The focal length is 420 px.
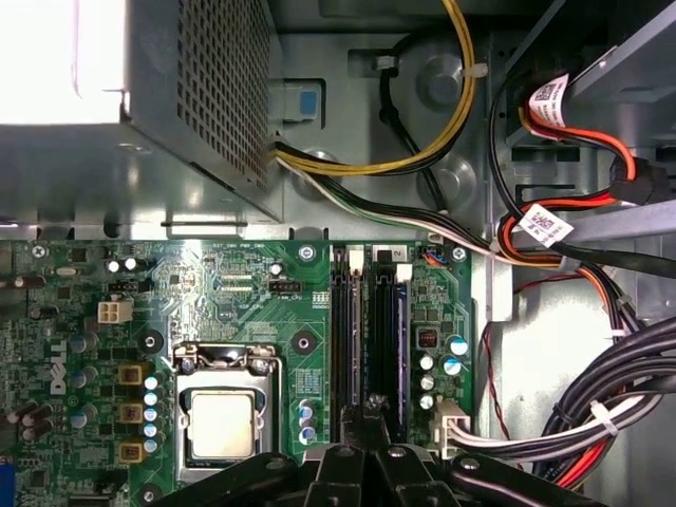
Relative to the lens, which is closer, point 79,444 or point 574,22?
point 574,22

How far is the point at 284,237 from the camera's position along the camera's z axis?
209 mm

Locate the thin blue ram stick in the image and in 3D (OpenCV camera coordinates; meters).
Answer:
(400,337), at (0.028, 0.035, 0.184)

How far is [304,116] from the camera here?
0.214 meters

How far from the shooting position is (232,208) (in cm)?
15.8

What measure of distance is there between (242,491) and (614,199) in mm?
136

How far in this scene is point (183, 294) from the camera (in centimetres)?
20.3

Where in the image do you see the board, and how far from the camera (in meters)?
[264,316], 0.201 meters

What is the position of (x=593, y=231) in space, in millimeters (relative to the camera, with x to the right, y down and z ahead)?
(75, -8, 123)

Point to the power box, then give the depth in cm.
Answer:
(180, 115), 8.2 cm

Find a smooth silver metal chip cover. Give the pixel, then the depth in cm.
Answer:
[224, 420], 19.5 cm

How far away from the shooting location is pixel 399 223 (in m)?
0.202

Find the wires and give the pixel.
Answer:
(462, 108)

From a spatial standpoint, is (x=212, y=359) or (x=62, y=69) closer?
(x=62, y=69)

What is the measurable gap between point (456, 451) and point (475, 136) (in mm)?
149

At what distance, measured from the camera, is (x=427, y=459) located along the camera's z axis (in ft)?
0.352

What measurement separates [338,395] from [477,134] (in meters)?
0.145

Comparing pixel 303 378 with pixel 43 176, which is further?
pixel 303 378

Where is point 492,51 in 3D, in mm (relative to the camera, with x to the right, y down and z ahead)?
(77, -103, 207)

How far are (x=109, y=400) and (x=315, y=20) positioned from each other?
212 millimetres

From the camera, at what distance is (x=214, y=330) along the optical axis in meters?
0.202

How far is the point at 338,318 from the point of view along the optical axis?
0.194 meters
